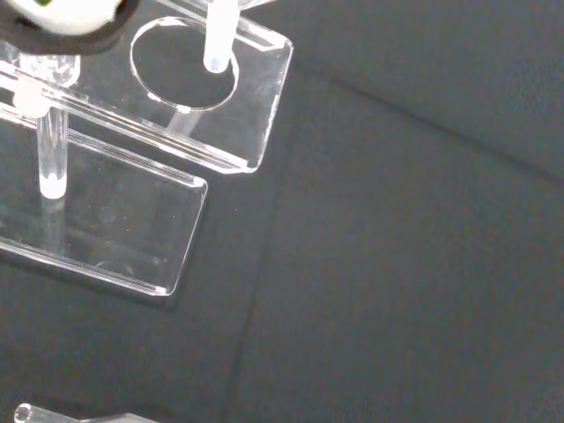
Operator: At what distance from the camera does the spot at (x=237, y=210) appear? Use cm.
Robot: 42.5
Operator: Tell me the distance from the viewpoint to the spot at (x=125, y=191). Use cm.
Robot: 39.5
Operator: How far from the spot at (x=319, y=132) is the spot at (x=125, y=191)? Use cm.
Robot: 18.2
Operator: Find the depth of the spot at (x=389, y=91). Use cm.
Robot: 53.8
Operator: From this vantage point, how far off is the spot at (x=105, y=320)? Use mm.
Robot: 359
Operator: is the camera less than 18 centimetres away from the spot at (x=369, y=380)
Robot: no
